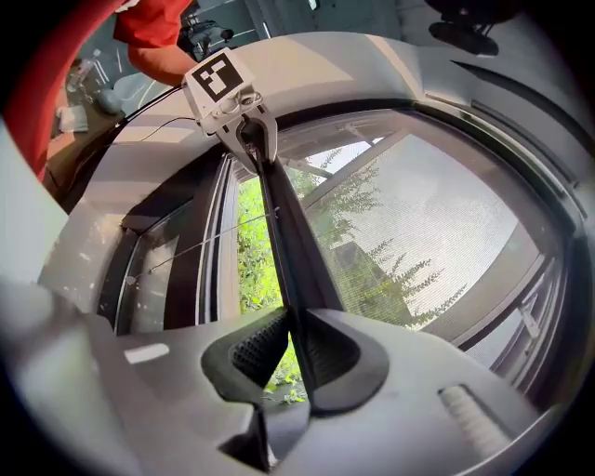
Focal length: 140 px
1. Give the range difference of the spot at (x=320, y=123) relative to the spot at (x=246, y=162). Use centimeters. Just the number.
14.3
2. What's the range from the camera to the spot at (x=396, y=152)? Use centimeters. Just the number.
42.3
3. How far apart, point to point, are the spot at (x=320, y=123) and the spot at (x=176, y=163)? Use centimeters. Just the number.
48.4
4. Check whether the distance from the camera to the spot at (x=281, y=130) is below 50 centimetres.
yes
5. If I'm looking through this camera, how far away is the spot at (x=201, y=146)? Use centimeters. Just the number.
34.3
